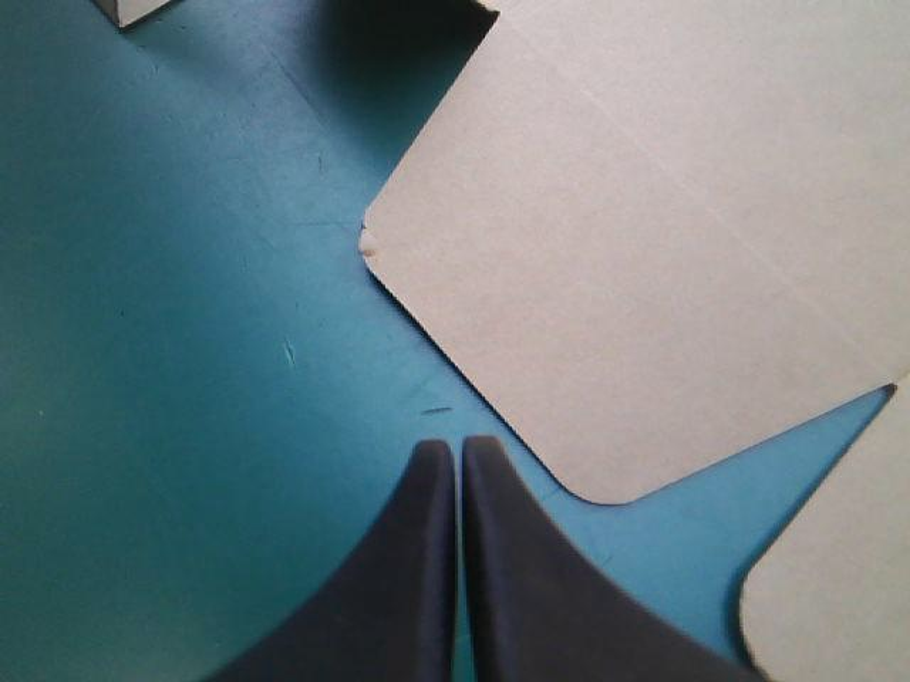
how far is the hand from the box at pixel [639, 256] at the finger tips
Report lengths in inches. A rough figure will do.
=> 6
